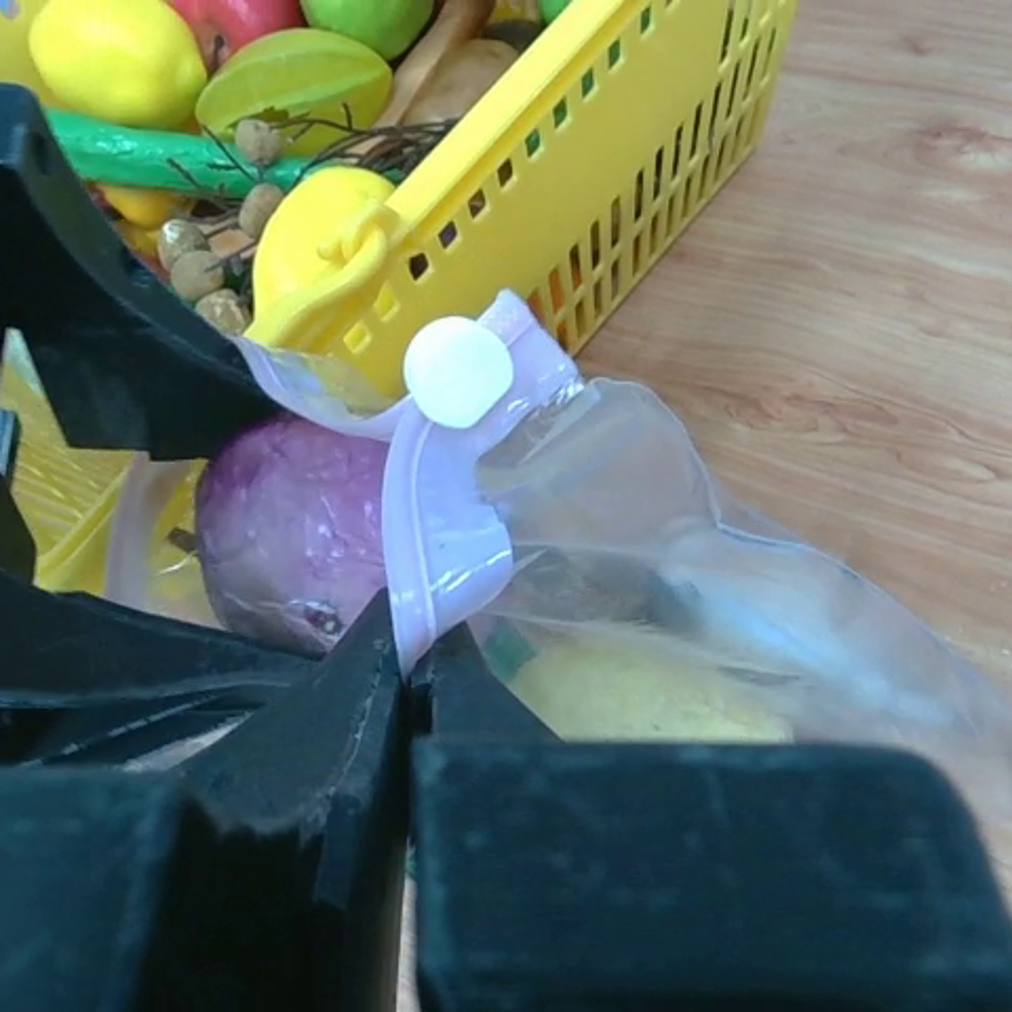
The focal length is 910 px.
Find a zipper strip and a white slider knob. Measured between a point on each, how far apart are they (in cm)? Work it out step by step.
Zipper strip: pixel (439, 536), depth ≈ 12.7 cm
White slider knob: pixel (462, 372), depth ≈ 13.8 cm
Difference across the image ≈ 2.5 cm
Depth difference = 13.8 - 12.7 = 1.1 cm
Distance = √(difference across the image² + depth difference²) = √(2.5² + 1.1²) = 2.7 cm
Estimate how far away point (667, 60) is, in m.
0.351
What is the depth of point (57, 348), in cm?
19.5
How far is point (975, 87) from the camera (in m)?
0.509
